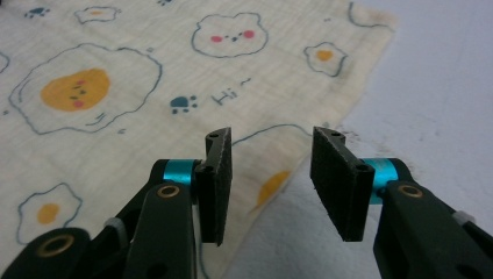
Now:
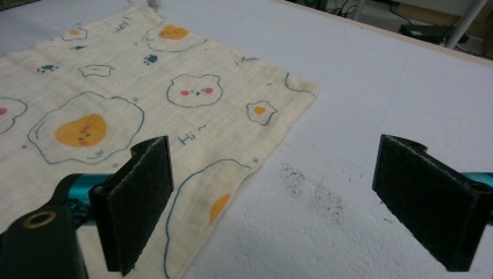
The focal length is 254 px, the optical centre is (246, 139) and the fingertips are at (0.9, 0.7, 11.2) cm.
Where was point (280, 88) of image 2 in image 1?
[344, 24]
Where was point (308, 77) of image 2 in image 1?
[379, 6]
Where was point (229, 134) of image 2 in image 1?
[286, 89]
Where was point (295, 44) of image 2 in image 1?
out of view
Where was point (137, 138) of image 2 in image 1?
[153, 98]
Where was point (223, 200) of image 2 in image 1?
[280, 178]
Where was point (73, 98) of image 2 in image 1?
[68, 50]
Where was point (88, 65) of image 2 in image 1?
[88, 8]
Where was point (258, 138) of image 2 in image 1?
[329, 94]
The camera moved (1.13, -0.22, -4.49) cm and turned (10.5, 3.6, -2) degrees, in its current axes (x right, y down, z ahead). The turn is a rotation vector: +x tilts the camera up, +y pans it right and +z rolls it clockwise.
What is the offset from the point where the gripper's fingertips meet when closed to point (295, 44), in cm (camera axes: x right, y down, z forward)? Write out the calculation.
Same point in image 1: out of view, so can't triangulate
Estimated depth ~ 31.2 cm
Right of the camera = (x - centre x) * depth / focal length = (295 - 246) * 31.2 / 254 = 6.0 cm
Down from the camera = (y - centre y) * depth / focal length = (44 - 139) * 31.2 / 254 = -11.7 cm
Offset = (right, down, depth) - fingertips = (6.0, -11.7, 31.2) - (0.9, 0.7, 11.2) = (5.1, -12.4, 20.0) cm
Between the fingers? no
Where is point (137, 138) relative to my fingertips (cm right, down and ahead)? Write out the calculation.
Same point in image 1: (153, 98)
Lens distortion: small
Without the rotation = (153, 98) rotated by (-10.5, -3.6, 2) degrees = (137, 141)
Shift in y = 141 - 138 = 3 px, too small to triangulate
Estimated depth ~ 19.4 cm
Right of the camera = (x - centre x) * depth / focal length = (137 - 246) * 19.4 / 254 = -8.3 cm
Down from the camera = (y - centre y) * depth / focal length = (138 - 139) * 19.4 / 254 = -0.1 cm
Offset = (right, down, depth) - fingertips = (-8.3, -0.1, 19.4) - (0.9, 0.7, 11.2) = (-9.2, -0.8, 8.2) cm
Between the fingers? no
